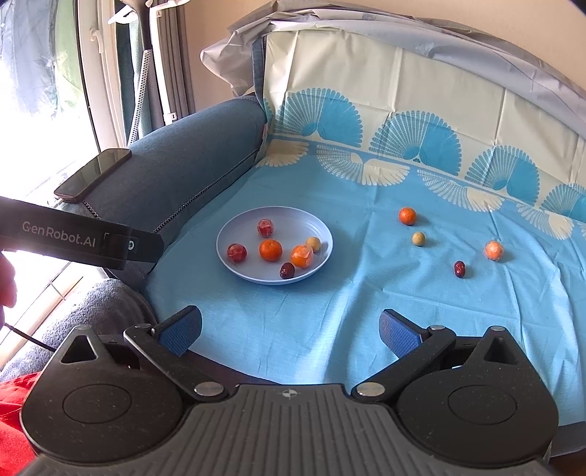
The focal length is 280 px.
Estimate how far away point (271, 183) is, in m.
0.661
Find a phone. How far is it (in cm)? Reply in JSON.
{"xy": [80, 184], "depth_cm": 34.8}
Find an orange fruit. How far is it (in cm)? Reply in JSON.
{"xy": [271, 250], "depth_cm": 44.6}
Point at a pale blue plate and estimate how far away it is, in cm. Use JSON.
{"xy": [296, 225], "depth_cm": 52.1}
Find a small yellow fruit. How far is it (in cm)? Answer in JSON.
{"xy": [314, 242], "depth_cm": 46.8}
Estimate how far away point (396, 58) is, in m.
0.583
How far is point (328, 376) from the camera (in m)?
0.309
